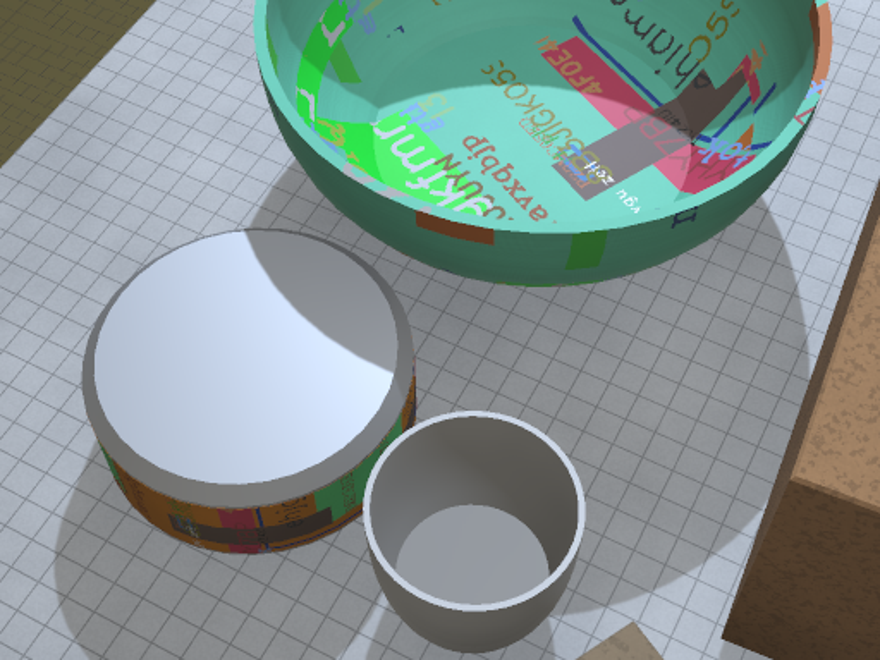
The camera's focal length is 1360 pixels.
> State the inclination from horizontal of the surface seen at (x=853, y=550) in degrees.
90°
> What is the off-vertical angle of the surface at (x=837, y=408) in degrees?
90°
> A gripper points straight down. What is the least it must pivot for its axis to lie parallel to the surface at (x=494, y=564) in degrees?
90°
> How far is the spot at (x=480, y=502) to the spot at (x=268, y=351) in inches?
3 inches
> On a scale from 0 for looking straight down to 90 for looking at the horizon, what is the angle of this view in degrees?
34°
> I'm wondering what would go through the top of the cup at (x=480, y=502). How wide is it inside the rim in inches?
2 inches
